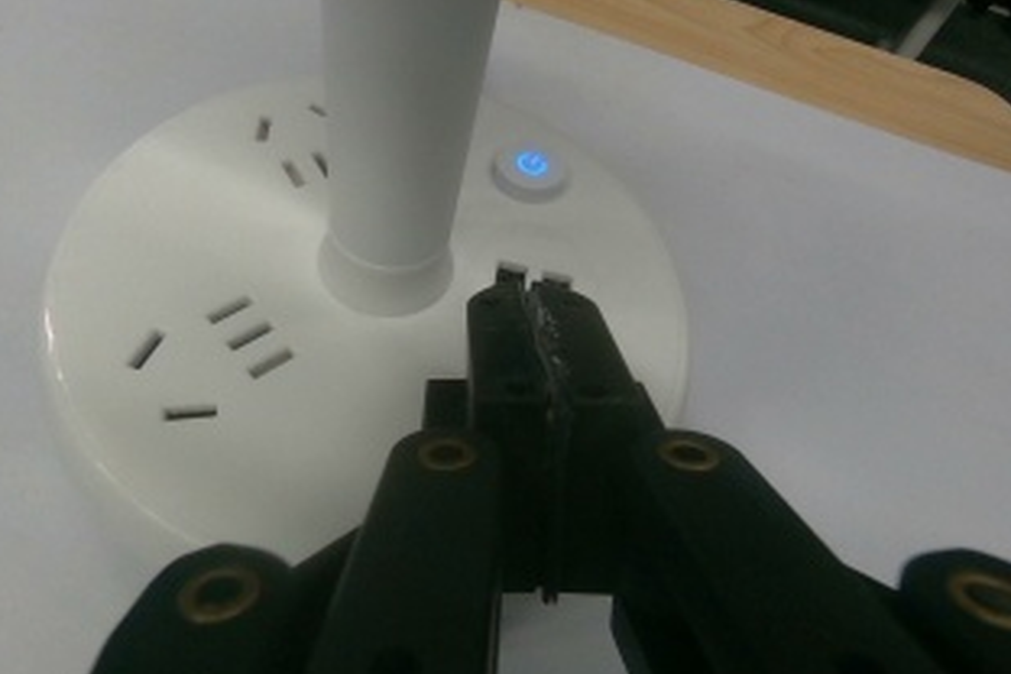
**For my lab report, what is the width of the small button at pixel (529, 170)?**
16 mm

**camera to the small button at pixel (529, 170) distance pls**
149 mm

